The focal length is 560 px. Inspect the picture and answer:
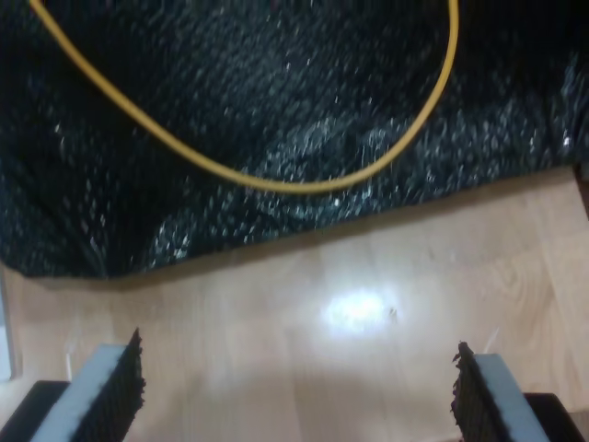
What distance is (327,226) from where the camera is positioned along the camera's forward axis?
15.54 inches

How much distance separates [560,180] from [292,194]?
0.784ft

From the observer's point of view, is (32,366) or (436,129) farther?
(32,366)

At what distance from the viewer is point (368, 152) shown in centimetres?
40.2

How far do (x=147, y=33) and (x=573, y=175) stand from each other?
36.2 centimetres

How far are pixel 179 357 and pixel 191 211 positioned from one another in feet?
0.433

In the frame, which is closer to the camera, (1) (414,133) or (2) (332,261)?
(1) (414,133)

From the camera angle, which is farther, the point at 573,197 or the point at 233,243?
the point at 573,197

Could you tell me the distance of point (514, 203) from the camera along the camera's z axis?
474mm

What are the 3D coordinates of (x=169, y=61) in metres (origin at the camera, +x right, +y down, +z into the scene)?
(-0.097, -0.116, 0.416)

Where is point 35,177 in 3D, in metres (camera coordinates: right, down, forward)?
(-0.191, -0.030, 0.406)

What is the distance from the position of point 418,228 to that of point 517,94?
13.0 centimetres

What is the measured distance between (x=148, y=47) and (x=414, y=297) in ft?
0.933

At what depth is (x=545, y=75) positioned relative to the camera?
1.345ft

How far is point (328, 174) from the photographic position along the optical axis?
15.69 inches

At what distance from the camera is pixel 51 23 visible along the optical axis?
421 mm

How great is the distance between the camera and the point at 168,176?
40.2 centimetres

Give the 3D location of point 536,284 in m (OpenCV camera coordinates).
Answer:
(0.192, 0.053, 0.461)

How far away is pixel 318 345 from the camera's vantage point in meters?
0.456

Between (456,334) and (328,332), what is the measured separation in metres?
0.104

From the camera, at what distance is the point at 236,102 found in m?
0.409
